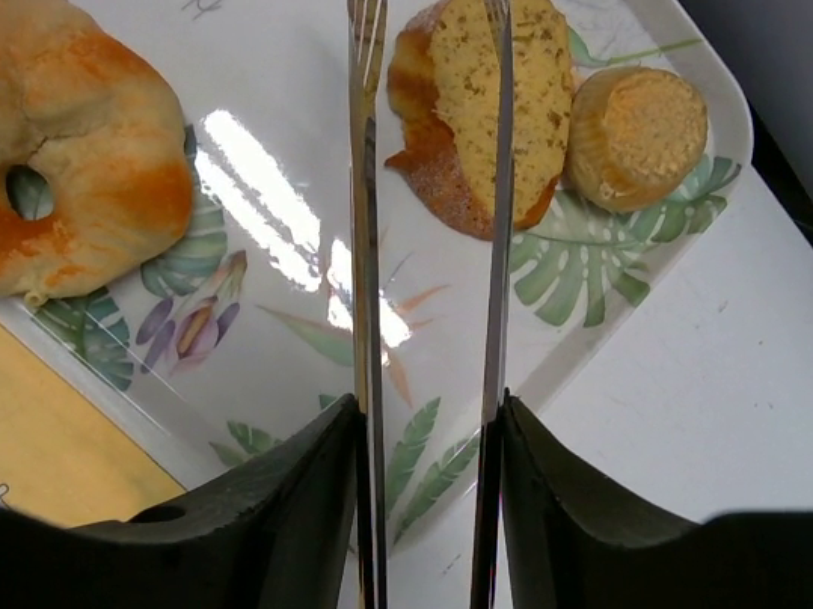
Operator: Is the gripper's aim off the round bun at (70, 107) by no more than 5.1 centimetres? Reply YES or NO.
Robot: NO
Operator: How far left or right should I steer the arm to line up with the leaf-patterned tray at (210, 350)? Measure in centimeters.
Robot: left by 9.6 centimetres
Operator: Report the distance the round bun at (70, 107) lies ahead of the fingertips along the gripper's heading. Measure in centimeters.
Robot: 10.0 centimetres
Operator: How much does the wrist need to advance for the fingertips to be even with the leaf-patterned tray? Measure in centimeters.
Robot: 7.1 centimetres
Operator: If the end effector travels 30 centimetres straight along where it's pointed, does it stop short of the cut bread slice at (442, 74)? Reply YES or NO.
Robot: NO
